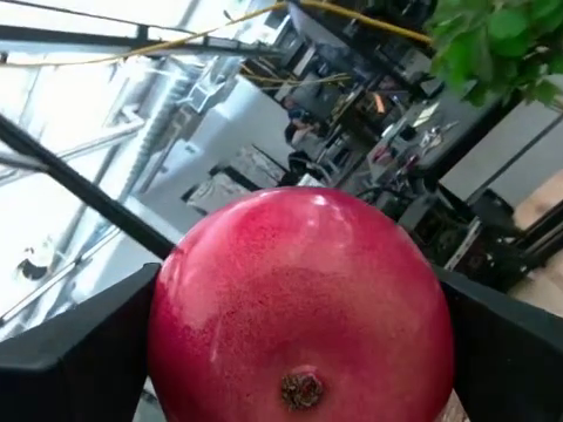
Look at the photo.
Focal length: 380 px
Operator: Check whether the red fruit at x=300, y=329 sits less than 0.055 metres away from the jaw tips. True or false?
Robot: True
